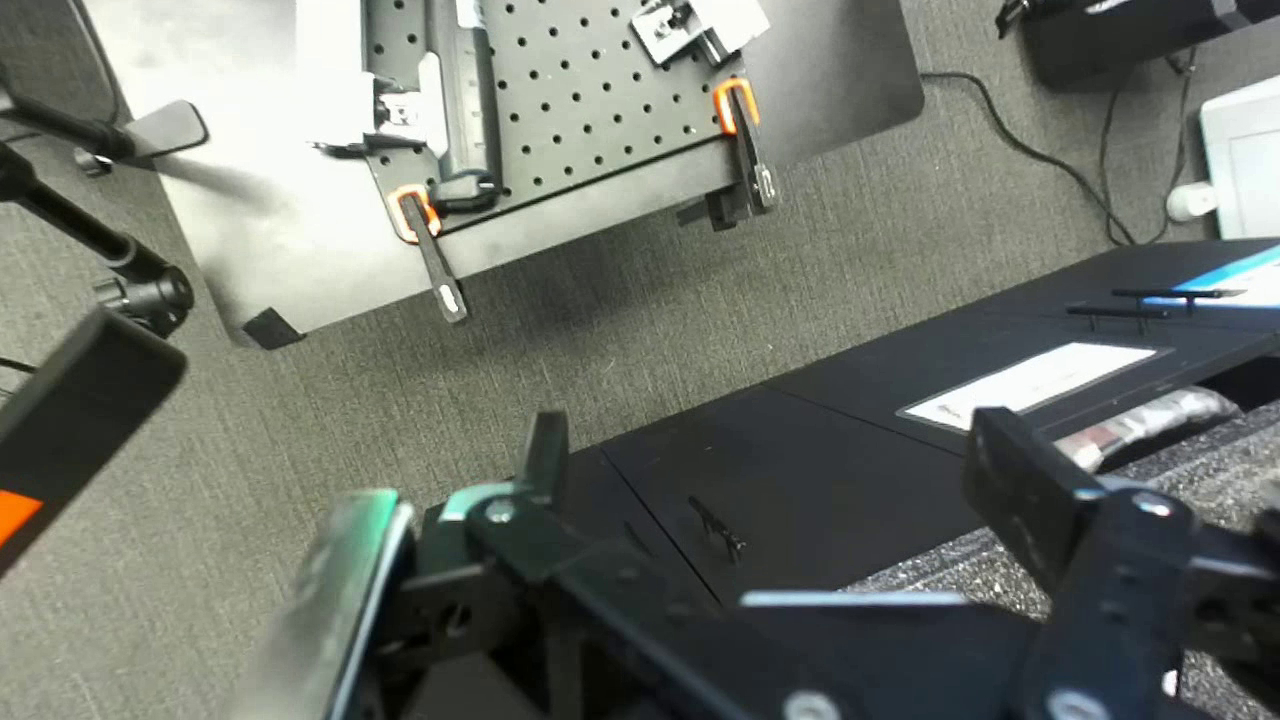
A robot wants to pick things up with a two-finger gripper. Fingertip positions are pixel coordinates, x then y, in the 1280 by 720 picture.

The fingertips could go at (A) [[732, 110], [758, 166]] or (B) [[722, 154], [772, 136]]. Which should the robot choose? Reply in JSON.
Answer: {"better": "B", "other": "too_narrow"}

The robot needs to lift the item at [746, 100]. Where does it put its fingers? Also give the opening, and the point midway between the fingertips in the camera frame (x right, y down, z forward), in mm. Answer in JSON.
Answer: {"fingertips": [[725, 153], [770, 141]], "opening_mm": 40, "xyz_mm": [88, -180, 612]}

